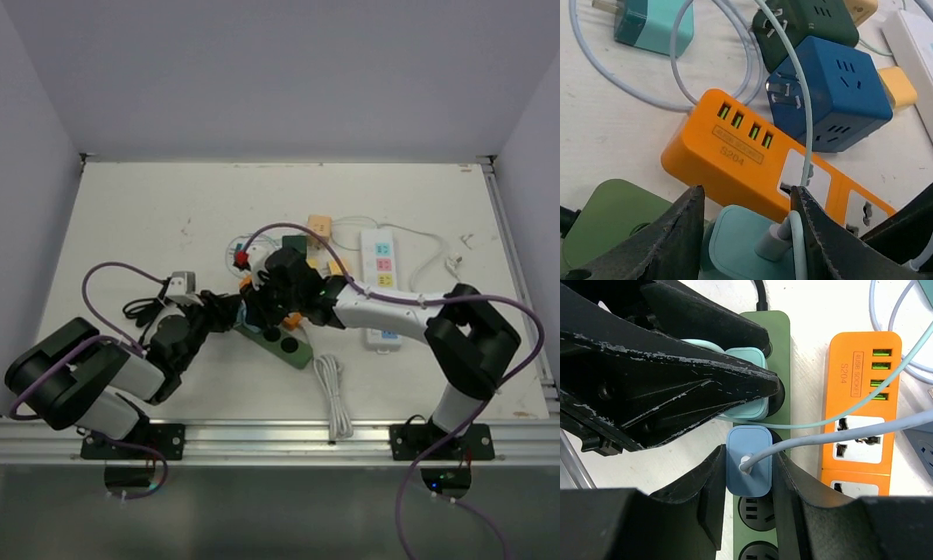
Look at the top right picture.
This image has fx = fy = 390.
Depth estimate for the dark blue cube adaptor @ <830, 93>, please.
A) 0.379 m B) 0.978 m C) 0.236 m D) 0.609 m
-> C
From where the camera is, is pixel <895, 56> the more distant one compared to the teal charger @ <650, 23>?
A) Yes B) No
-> A
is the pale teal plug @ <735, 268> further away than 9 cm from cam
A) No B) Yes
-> B
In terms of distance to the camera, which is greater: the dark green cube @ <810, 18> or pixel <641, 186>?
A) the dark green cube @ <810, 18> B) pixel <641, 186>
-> A
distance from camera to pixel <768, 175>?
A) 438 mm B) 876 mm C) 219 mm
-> C
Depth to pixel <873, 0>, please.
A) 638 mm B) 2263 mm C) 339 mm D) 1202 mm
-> C
